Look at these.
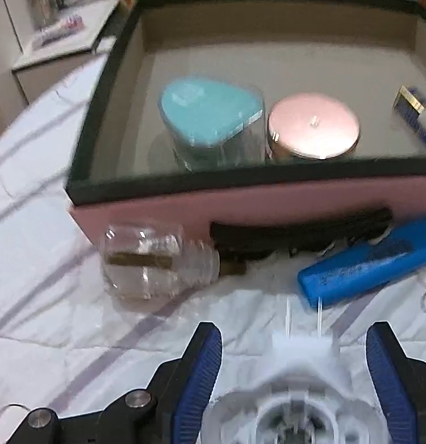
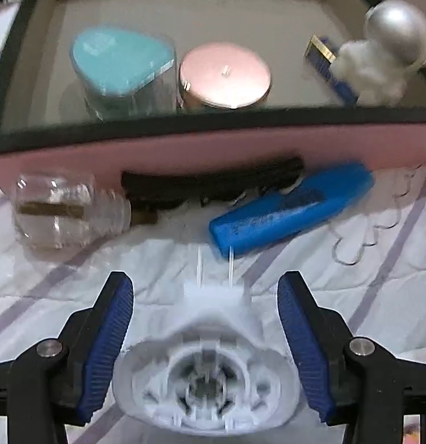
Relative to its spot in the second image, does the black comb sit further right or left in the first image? right
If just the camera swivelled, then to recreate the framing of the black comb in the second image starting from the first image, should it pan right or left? right
